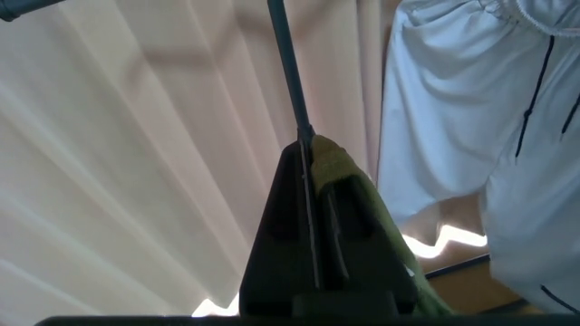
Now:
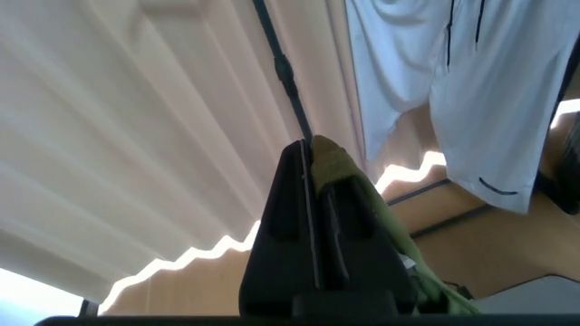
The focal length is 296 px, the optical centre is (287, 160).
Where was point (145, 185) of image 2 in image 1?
[119, 244]
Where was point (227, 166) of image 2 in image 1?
[222, 230]
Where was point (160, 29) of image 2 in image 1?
[163, 76]
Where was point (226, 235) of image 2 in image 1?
[206, 299]
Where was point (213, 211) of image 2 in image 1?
[197, 276]
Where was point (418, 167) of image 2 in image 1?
[433, 243]
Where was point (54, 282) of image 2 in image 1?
out of view
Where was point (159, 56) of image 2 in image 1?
[157, 106]
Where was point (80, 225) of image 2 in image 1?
[30, 284]
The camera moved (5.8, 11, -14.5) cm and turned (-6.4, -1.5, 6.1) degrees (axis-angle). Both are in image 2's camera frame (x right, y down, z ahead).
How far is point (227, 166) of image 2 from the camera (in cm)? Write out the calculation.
Match in image 1: (222, 230)
Lens distortion: small
Corrected for the turn = (222, 230) rotated by (6.4, 1.5, -6.1) degrees = (237, 202)
Parallax in y = 202 - 166 = 36 px
Pixels from centre = 202 - 160 = 42 px
Depth = (focal length * move down - pixels from centre * move ahead) / parallax = (296 * 11 - 42 * (-14.5)) / 36 = (3256 - (-609)) / 36 = 3865 / 36 = 107.4 cm
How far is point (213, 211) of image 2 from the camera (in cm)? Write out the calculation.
Match in image 1: (197, 276)
Lens distortion: small
Corrected for the turn = (197, 276) rotated by (6.4, 1.5, -6.1) degrees = (219, 247)
Parallax in y = 247 - 211 = 36 px
Pixels from centre = 247 - 160 = 87 px
Depth = (focal length * move down - pixels from centre * move ahead) / parallax = (296 * 11 - 87 * (-14.5)) / 36 = (3256 - (-1261.5)) / 36 = 4517.5 / 36 = 125.5 cm
